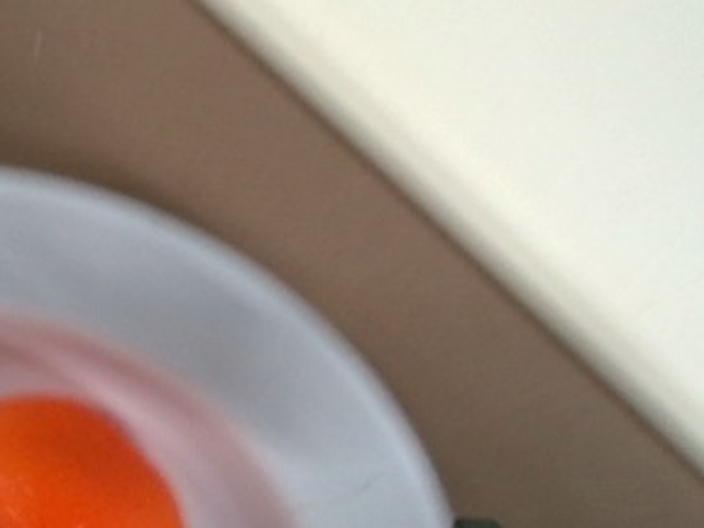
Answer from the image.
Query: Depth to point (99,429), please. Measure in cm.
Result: Somewhere near 20.0 cm.
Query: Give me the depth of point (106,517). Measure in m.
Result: I'd say 0.182 m.
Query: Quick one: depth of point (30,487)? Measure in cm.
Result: About 17.4 cm.
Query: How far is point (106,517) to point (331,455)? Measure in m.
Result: The distance is about 0.051 m.
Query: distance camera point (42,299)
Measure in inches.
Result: I'd say 7.5 in.
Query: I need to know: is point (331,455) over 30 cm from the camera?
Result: no
